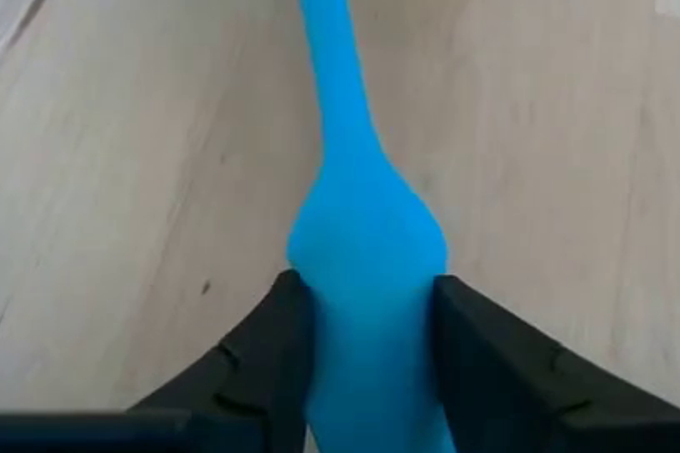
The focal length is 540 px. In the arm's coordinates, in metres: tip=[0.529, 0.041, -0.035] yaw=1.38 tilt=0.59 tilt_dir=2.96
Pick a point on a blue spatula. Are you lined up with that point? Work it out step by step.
Blue spatula: at (360, 247)
Where the gripper would land: (376, 303)
Gap right in the image: about -0.003 m
Gap up in the image: about 0.011 m
Image right, in the arm's axes = (cos(yaw), sin(yaw)) = (cos(1.38), sin(1.38)) = (0.190, 0.982)
Image up, in the arm's axes = (-sin(yaw), cos(yaw)) = (-0.982, 0.190)
Move = gap right * image right + gap up * image up = -0.003 * (0.190, 0.982) + 0.011 * (-0.982, 0.190) = (-0.011, -0.001) m
New position = tip + move = (0.529, 0.041) + (-0.011, -0.001) = (0.518, 0.040) m
Distance to move = sqrt((-0.011)^2 + (-0.001)^2) = 0.011 m
Lined up (within 0.02 m)? 0.011 < 0.02, so yes
